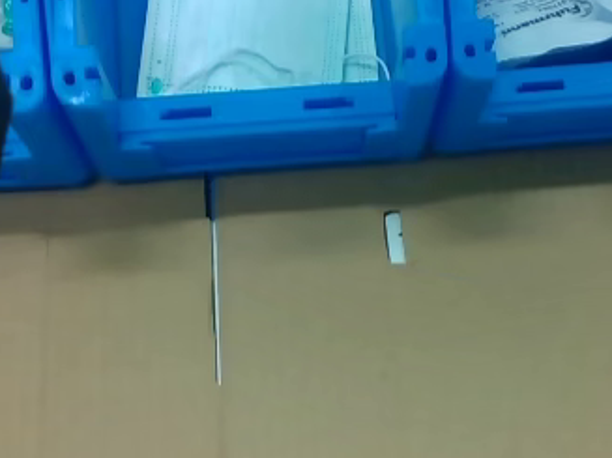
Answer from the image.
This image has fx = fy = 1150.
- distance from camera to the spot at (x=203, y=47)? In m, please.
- ~0.54m
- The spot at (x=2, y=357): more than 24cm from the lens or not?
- yes
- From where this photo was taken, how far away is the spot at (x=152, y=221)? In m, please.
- ~0.53m
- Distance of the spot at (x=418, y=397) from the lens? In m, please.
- ~0.49m
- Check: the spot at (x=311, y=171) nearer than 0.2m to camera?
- no
